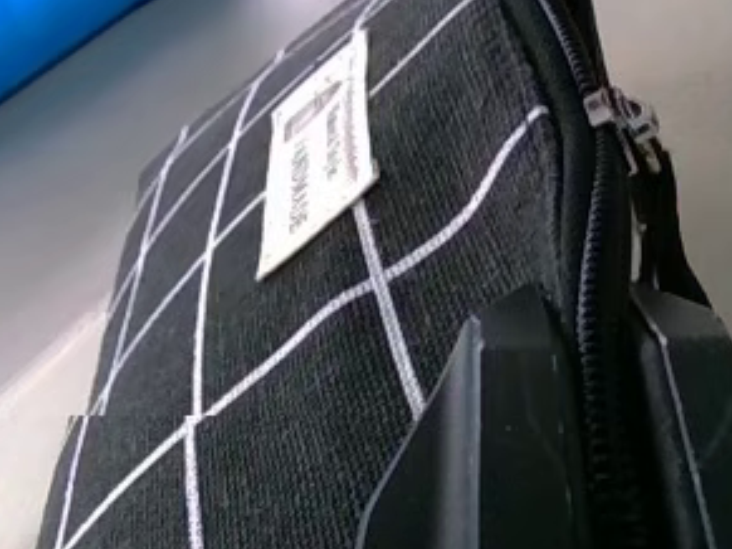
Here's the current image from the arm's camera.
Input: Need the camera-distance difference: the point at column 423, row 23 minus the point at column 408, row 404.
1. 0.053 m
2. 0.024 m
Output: 1. 0.053 m
